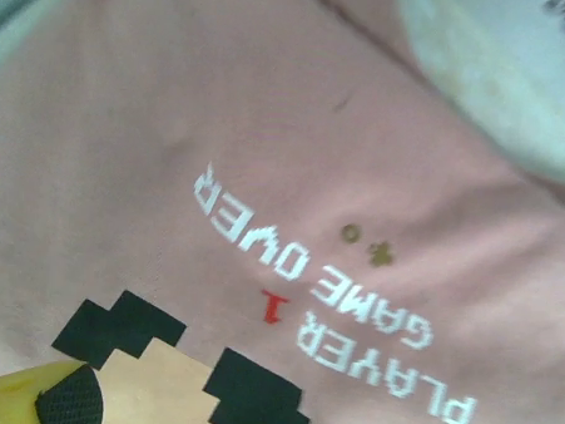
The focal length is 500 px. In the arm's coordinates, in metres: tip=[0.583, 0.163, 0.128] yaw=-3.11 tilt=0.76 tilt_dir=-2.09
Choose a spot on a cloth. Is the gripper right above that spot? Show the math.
Cloth: pixel (206, 143)
Where the gripper would land: (246, 352)
Offset right in the image: about -0.015 m
Offset up in the image: about 0.068 m
Image right, in the arm's axes = (cos(yaw), sin(yaw)) = (cos(-3.11), sin(-3.11)) = (-1.000, -0.032)
Image up, in the arm's axes = (-sin(yaw), cos(yaw)) = (0.032, -1.000)
Move = offset right * image right + offset up * image up = -0.015 * (-1.000, -0.032) + 0.068 * (0.032, -1.000) = (0.017, -0.068) m
New position = tip + move = (0.583, 0.163) + (0.017, -0.068) = (0.600, 0.095) m
Length of the move = sqrt(0.017^2 + (-0.068)^2) = 0.070 m
Lined up (within 0.02 m)? 0.070 >= 0.02, so no
